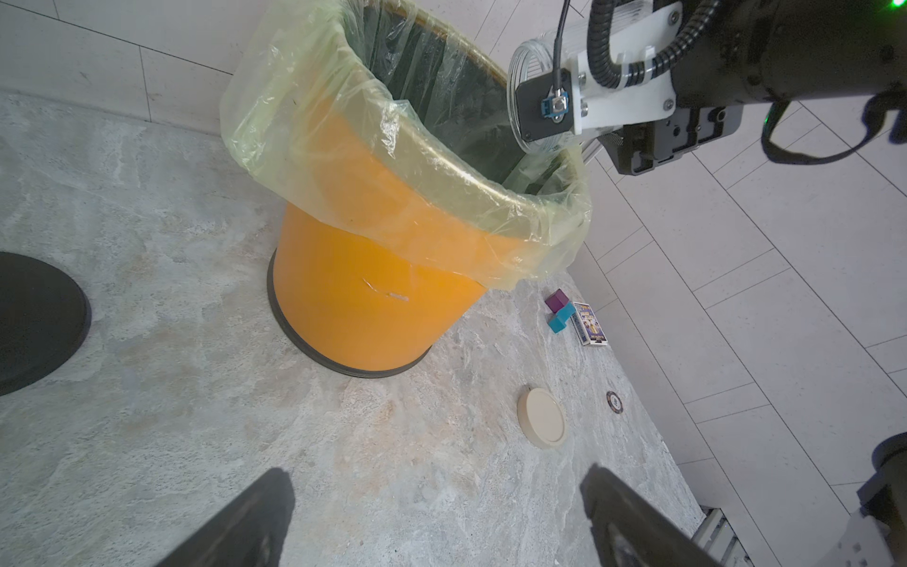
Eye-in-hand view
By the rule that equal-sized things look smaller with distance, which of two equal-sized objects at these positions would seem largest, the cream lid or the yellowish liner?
The yellowish liner

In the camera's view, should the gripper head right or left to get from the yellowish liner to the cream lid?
Right

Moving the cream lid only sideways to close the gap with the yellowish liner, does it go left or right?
Left

